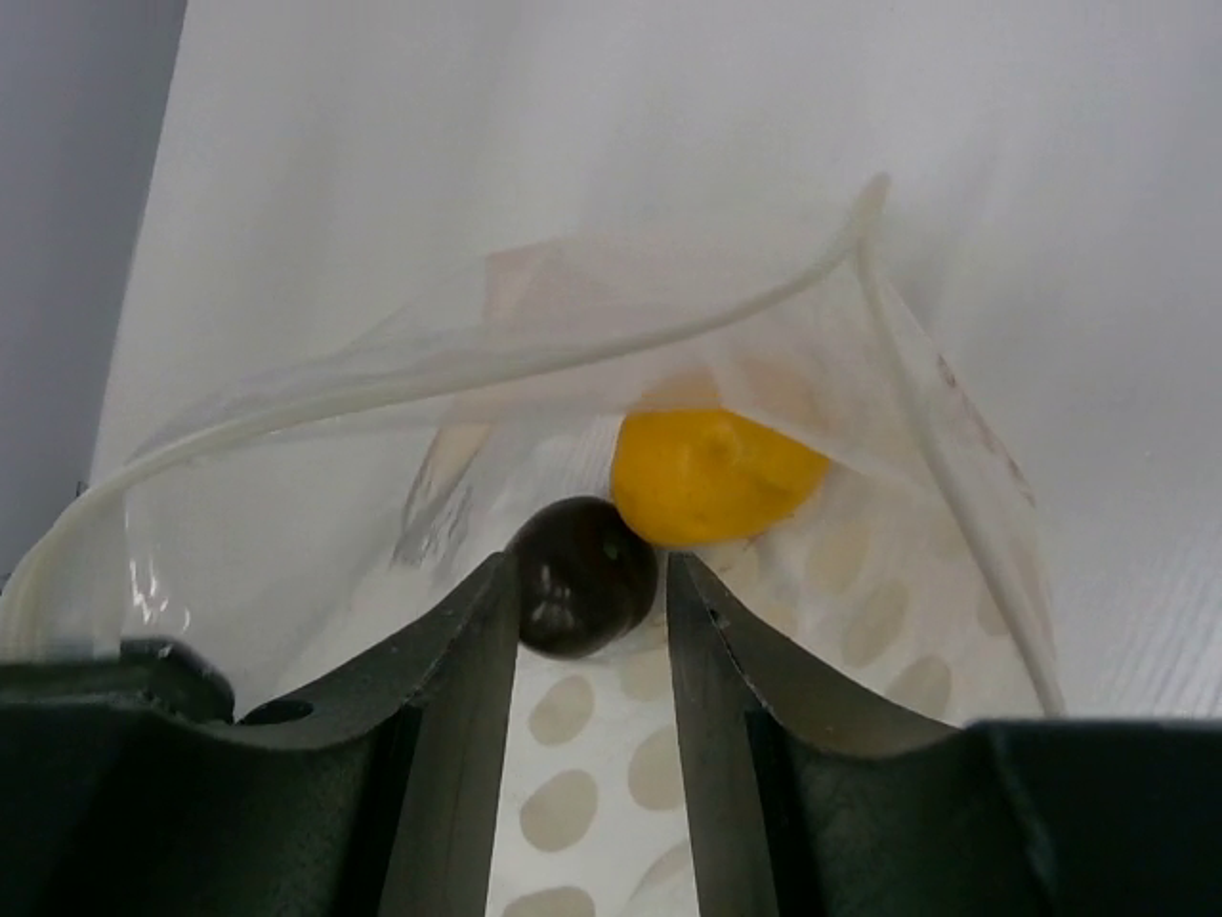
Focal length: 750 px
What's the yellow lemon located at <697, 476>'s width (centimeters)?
Roughly 4.6 centimeters.
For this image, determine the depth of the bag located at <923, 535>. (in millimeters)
273 millimeters or so.
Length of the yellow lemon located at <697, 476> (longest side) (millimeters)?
Around 75 millimeters, longest side.
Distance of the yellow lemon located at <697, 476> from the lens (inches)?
Maybe 10.2 inches.
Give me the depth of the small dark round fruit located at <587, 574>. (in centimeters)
That's 27.4 centimeters.
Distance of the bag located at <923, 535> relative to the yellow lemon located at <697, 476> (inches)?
It's about 3.5 inches.
